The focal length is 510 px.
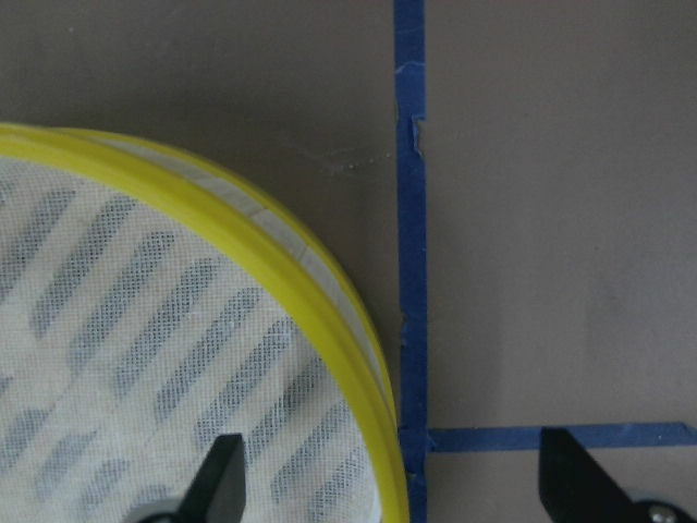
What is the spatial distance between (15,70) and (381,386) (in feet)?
0.517

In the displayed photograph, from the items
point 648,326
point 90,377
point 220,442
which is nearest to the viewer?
point 220,442

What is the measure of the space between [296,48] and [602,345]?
0.149 metres

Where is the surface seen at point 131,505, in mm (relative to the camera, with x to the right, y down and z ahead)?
(-74, 82, 170)

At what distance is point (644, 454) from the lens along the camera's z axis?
7.57 inches

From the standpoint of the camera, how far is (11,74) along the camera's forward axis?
16.8 centimetres

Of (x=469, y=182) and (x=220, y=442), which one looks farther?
(x=469, y=182)

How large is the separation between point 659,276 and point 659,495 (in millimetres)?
88

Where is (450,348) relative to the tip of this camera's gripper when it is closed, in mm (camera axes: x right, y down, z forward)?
(24, -26, 24)

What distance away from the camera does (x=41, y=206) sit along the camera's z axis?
0.487 ft

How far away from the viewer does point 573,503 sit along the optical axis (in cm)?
12.4

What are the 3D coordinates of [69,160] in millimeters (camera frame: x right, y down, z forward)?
(-63, -23, 114)

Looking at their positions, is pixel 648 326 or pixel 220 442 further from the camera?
pixel 648 326

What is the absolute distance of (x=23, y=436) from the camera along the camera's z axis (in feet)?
0.545

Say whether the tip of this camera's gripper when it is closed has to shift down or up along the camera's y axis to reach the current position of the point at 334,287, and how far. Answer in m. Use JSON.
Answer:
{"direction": "up", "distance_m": 0.050}

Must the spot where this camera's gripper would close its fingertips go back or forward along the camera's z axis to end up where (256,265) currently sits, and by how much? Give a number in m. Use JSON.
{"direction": "back", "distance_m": 0.043}

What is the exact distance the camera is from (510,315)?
7.16 inches

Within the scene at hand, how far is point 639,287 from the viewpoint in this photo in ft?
0.588

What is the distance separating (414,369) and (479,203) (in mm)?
65

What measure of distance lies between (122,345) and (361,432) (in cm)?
8.3

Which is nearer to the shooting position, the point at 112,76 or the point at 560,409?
the point at 112,76

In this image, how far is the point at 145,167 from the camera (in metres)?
0.118

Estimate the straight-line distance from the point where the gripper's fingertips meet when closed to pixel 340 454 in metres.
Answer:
0.016

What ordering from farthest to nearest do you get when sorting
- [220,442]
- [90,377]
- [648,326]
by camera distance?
[648,326] > [90,377] > [220,442]

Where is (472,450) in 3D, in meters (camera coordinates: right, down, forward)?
(0.046, 0.072, 0.193)

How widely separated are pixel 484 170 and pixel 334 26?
0.068 metres

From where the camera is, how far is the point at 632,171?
0.562 ft
